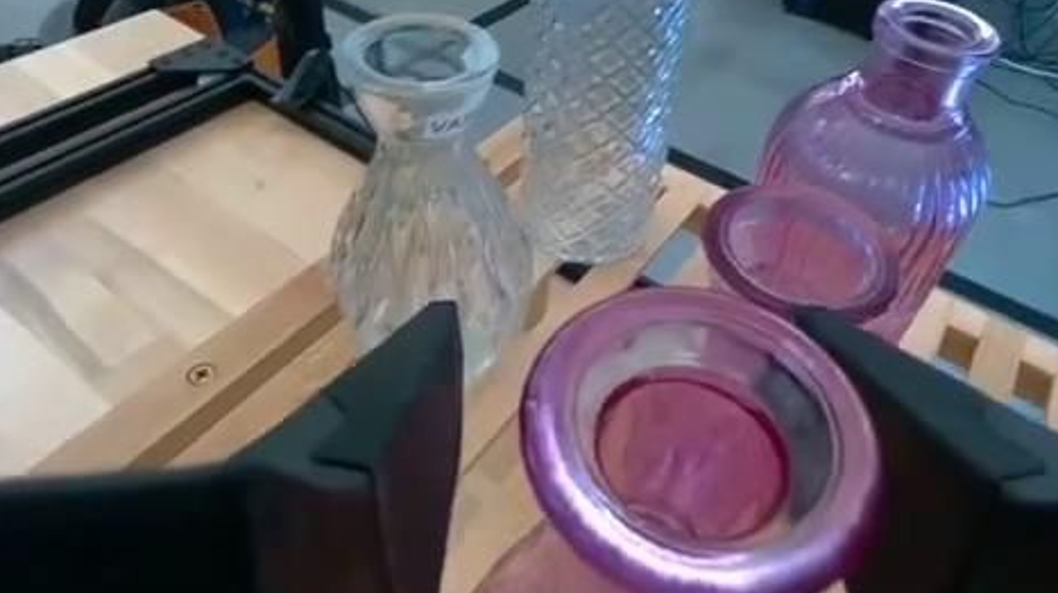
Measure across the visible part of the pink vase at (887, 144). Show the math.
Actual size ~ 5.5 cm
Opposite edges: (810, 91), (980, 208)
Size in pixels = sqrt((980 - 810)**2 + (208 - 91)**2) = 206 px
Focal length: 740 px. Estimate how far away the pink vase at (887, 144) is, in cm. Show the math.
Depth = focal length * actual size / size in pixels = 740 * 5.5 / 206 = 19.8 cm
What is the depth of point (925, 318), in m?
0.29
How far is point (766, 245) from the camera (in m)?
0.15
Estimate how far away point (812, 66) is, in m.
2.48
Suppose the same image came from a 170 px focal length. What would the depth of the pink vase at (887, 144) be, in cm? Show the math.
Depth = focal length * actual size / size in pixels = 170 * 5.5 / 206 = 4.5 cm
